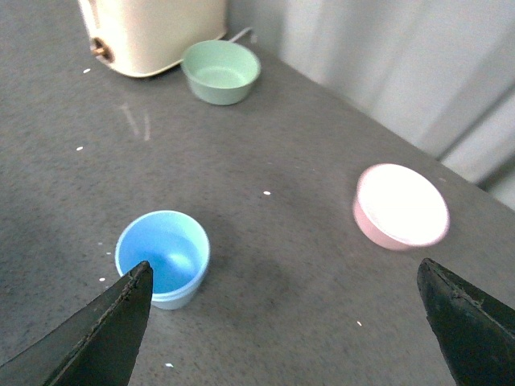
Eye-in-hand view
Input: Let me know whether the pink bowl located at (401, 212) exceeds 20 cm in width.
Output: no
